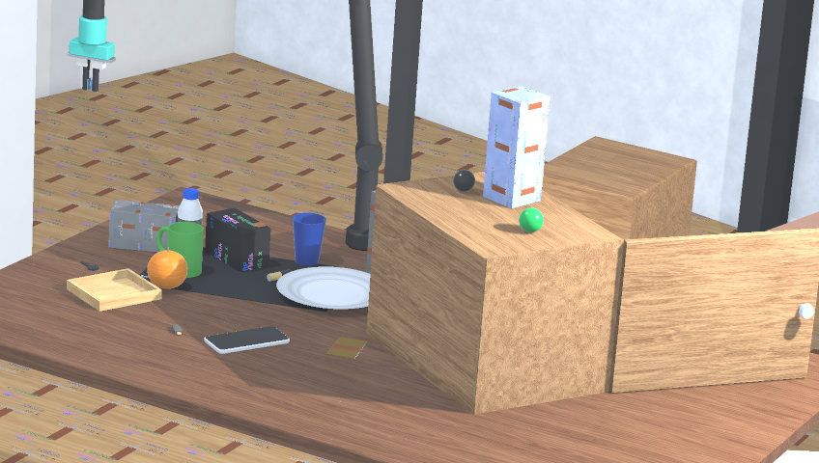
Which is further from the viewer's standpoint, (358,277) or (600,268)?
(358,277)

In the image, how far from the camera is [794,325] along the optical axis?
195.97 inches

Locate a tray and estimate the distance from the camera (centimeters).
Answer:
(114, 289), 519.9 centimeters

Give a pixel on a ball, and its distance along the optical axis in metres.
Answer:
(530, 220), 4.793 metres

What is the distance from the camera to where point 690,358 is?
493.0cm

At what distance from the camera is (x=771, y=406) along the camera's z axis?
16.074 ft

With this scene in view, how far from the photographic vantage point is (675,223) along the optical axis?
255.48 inches

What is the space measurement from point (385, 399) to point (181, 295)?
571 millimetres

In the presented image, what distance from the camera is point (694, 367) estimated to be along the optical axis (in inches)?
194.49

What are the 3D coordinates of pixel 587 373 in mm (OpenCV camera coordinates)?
(310, 248, 4875)

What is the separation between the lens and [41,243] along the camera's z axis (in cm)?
780.8

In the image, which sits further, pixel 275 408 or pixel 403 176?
pixel 403 176

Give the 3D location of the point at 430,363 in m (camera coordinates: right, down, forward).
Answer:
(0.036, 0.230, 4.893)

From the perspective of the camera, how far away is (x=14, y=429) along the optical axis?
6646 mm

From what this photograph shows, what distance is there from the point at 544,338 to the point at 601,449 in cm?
23.6

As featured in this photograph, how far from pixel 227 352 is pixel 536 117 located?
0.688 m

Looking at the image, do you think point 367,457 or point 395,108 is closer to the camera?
point 367,457

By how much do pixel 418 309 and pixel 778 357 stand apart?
2.146 ft

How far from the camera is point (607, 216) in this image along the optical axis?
6.276m
